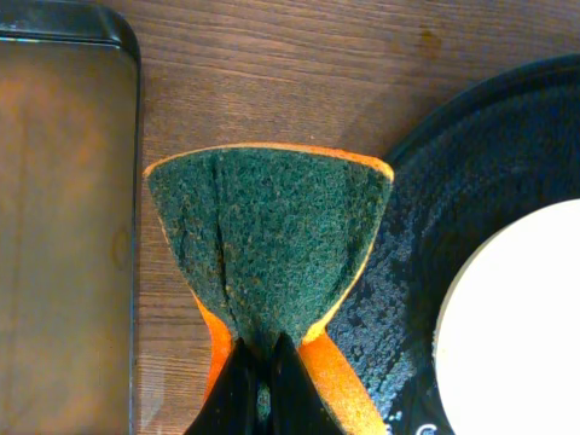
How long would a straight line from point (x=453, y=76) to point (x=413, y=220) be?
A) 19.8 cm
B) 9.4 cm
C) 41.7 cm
B)
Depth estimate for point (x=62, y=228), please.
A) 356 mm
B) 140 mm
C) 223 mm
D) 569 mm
C)
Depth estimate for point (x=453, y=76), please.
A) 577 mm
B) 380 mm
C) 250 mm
C)
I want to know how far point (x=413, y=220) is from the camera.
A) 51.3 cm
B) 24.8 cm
B)
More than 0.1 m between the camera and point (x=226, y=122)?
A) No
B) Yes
B)
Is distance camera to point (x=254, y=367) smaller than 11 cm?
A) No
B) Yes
B)
